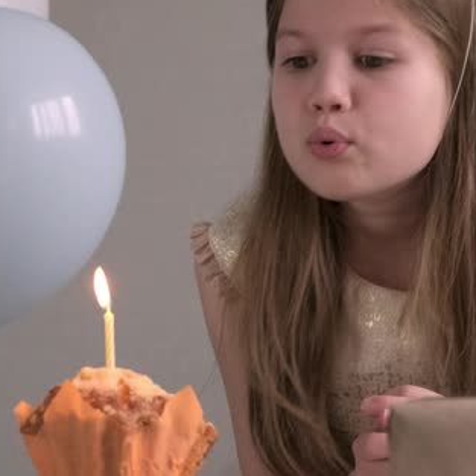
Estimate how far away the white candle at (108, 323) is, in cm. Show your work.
Endpoints: (98, 266), (113, 368)
True size ~ 6.5 cm
Size in pixels = sqrt((113 - 98)**2 + (368 - 266)**2) = 103 px
Focal length ~ 1910 px
Distance = focal length * true size / size in pixels = 1910 * 6.5 / 103 = 120.5 cm
